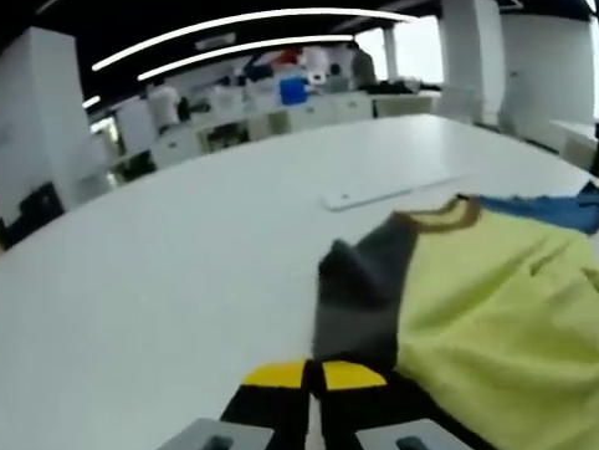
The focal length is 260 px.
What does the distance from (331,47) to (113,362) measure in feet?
21.479

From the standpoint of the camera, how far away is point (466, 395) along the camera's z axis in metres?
0.105

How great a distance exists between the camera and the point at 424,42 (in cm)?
386.5

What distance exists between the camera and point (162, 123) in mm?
3575

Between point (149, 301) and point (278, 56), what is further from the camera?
point (278, 56)

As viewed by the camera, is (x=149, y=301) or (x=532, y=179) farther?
(x=532, y=179)

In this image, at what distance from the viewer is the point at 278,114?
2321 millimetres

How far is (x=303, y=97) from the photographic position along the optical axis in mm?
2184

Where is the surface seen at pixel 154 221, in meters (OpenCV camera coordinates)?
(-0.262, -0.010, 0.428)

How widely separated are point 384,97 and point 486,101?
204.7cm

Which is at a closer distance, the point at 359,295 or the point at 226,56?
the point at 359,295

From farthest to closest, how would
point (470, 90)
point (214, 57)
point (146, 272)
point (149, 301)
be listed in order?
point (214, 57) → point (470, 90) → point (146, 272) → point (149, 301)

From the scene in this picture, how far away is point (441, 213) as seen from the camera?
0.294m

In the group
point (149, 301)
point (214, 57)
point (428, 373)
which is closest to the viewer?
point (428, 373)

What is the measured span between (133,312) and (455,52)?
4.810 metres

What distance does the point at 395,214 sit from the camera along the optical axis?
0.296m

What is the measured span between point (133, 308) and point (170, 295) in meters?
0.050

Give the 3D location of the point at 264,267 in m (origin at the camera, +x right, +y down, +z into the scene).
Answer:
(-0.036, 0.043, 0.267)

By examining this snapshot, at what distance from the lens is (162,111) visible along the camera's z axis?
11.494 feet

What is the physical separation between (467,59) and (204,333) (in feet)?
15.036

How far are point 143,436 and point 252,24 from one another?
249.53 inches

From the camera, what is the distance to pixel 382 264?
0.230 metres

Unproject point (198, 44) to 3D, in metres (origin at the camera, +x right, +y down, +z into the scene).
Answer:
(-2.314, -4.147, 4.644)
